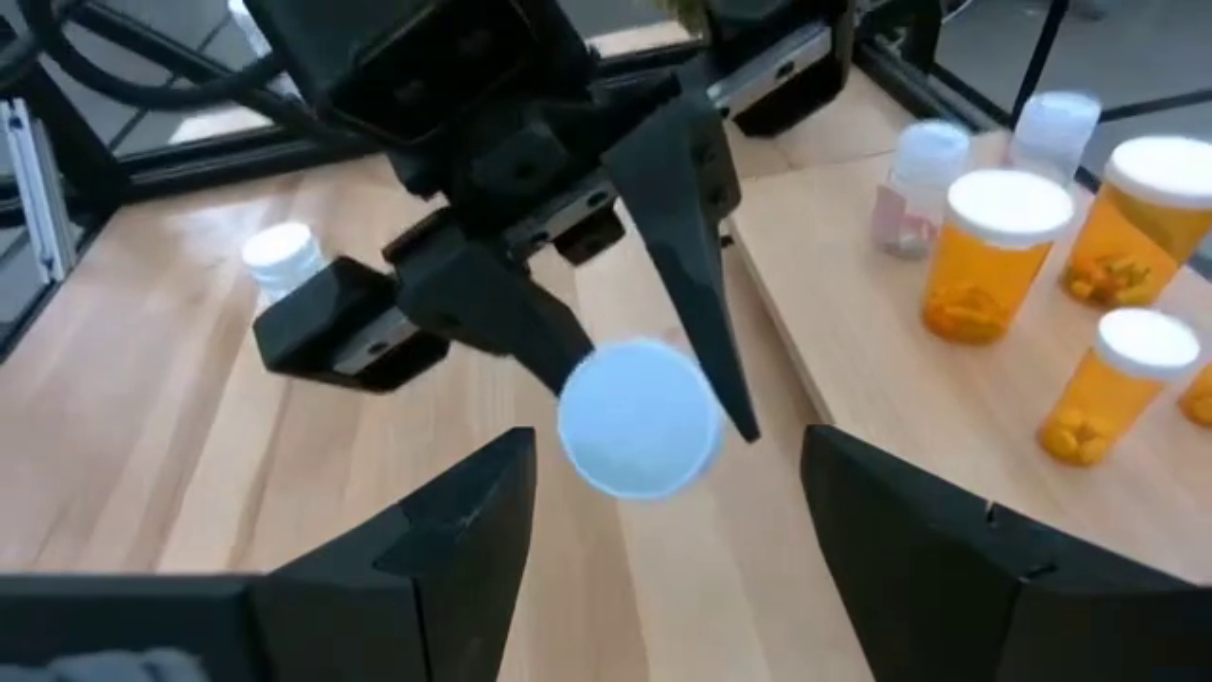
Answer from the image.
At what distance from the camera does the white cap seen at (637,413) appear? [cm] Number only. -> 10.2
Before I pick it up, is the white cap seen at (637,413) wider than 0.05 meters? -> no
